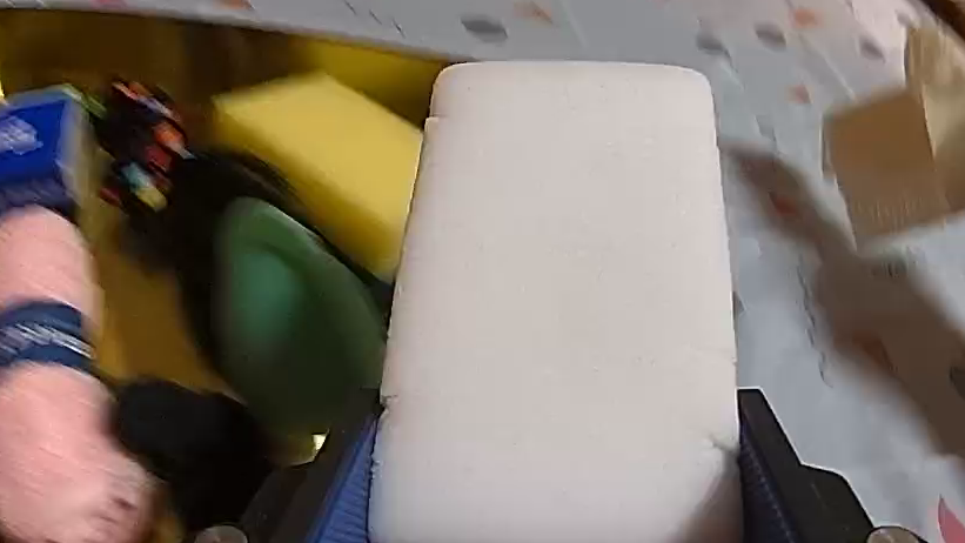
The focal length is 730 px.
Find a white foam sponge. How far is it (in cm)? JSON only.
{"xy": [565, 307], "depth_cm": 11.8}
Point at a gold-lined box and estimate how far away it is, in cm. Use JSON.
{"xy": [19, 48], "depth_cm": 28.6}
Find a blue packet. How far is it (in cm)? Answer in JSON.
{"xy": [1, 154], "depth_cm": 22.8}
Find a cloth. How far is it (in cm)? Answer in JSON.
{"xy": [912, 154], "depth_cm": 35.4}
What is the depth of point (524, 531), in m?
0.10
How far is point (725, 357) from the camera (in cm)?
11.4
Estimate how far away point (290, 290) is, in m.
0.17
